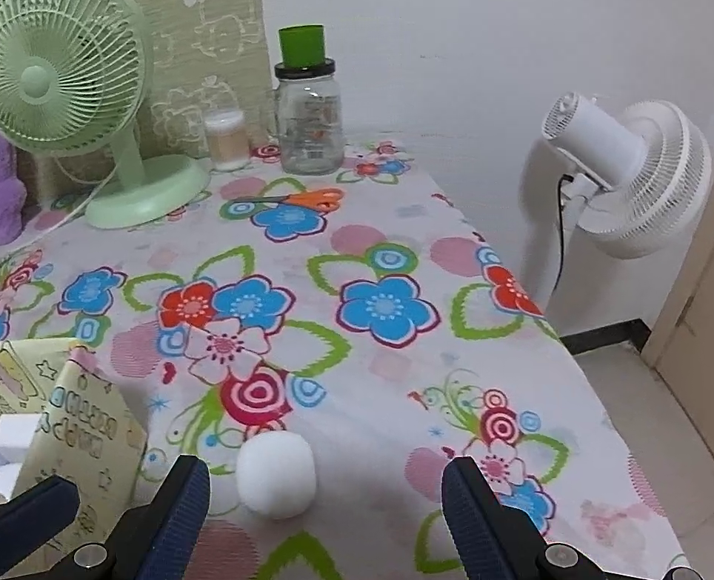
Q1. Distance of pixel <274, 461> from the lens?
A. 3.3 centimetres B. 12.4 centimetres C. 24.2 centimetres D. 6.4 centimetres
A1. C

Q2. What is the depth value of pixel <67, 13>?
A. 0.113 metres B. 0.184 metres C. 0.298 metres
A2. C

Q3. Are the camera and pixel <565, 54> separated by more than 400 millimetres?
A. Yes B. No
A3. A

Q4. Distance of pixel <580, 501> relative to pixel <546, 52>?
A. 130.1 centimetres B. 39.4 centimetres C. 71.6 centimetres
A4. C

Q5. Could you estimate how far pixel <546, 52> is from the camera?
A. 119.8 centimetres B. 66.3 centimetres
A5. B

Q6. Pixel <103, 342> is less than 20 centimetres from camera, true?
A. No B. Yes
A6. A

